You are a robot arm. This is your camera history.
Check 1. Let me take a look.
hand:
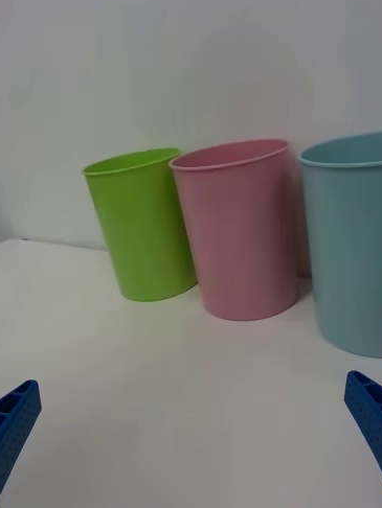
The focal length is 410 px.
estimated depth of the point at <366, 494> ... 31.1 centimeters
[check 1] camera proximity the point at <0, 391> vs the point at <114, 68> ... the point at <0, 391>
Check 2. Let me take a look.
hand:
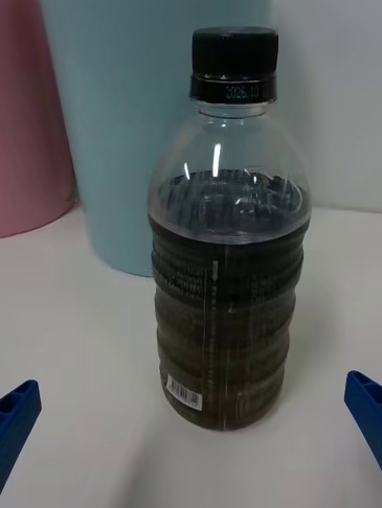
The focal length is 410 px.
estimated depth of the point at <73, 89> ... 27.3 centimeters
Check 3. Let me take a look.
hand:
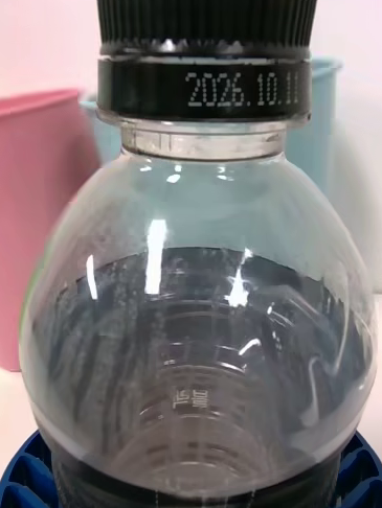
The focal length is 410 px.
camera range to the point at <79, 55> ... 38.1 centimeters
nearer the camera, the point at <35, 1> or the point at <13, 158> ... the point at <13, 158>
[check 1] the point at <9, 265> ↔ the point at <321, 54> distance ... 81.0 centimeters
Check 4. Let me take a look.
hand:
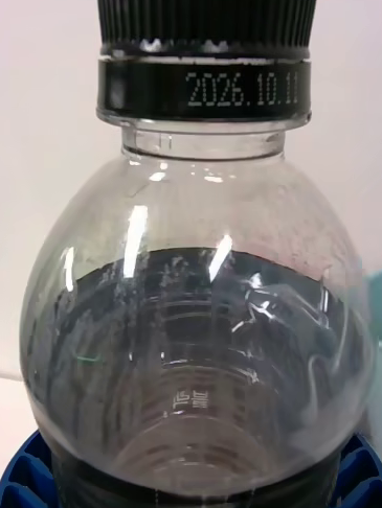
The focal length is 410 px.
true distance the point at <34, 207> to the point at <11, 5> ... 26.3 centimeters
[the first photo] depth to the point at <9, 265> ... 98.6 centimeters
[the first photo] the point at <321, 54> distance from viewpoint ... 51.9 centimeters
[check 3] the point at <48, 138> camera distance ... 30.3 centimeters
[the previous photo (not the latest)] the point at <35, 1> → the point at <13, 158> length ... 17.5 centimeters
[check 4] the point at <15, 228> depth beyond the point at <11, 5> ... 16.3 centimeters
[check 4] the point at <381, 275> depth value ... 34.7 centimeters
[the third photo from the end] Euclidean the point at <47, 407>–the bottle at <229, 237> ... 15.5 centimeters
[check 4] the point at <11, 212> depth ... 66.2 centimeters
